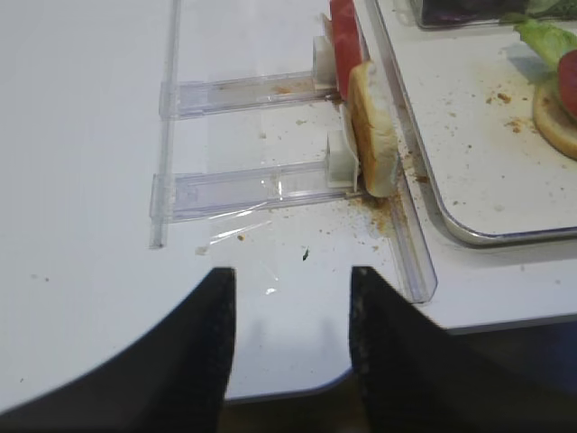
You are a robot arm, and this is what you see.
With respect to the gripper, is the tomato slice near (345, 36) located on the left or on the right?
The tomato slice near (345, 36) is positioned to the gripper's right.
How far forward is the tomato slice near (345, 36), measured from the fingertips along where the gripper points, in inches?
Projected onto the approach axis, the distance from the fingertips to the tomato slice near (345, 36) comes to 9 in.
